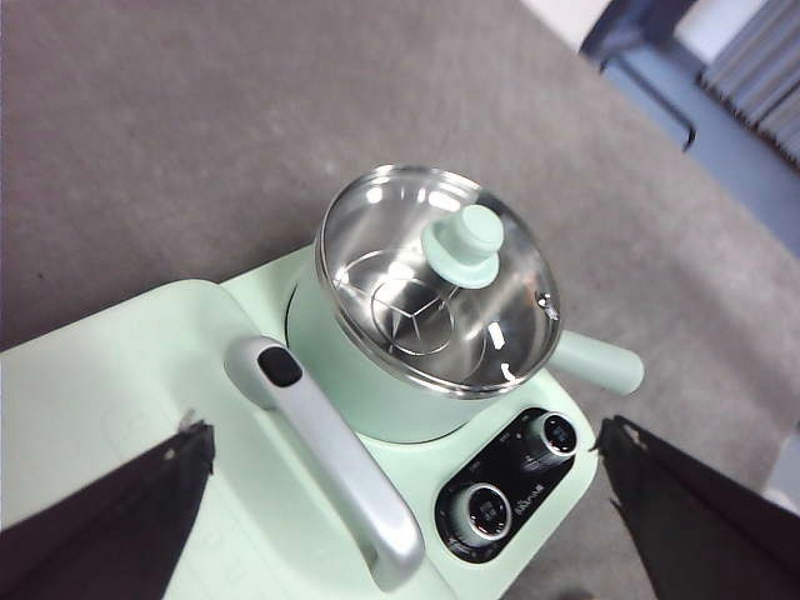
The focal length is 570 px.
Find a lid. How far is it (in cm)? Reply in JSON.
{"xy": [438, 278], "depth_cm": 33.1}
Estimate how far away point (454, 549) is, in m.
0.337
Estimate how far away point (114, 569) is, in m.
0.089
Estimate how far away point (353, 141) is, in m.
0.581
